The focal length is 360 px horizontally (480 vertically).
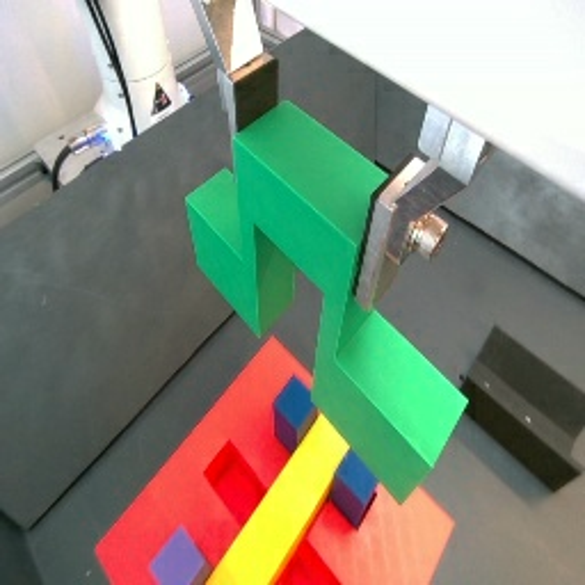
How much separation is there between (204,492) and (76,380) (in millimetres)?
179

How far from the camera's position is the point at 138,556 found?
0.313 metres

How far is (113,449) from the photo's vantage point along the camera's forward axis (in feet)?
1.363

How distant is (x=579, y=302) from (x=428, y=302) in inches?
8.46

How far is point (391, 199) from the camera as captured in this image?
0.110 metres

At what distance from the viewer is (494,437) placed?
16.14 inches

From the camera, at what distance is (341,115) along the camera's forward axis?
604mm

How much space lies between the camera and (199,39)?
0.908 meters

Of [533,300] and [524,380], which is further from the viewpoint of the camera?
[533,300]

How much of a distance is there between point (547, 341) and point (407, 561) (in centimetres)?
32.2

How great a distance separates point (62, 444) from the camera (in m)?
0.387

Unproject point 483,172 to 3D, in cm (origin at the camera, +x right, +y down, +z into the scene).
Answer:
(30.4, -14.1, 54.5)

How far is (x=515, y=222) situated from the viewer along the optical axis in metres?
0.535

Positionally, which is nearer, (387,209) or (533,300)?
(387,209)

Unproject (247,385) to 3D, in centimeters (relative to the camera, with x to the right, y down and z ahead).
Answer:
(-4.1, 7.4, 39.1)

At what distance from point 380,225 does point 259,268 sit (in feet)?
0.300

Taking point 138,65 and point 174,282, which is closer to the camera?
point 174,282

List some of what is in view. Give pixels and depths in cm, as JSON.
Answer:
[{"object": "red board", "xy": [225, 439], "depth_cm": 36.2}, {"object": "long yellow bar", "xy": [279, 522], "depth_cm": 29.9}]
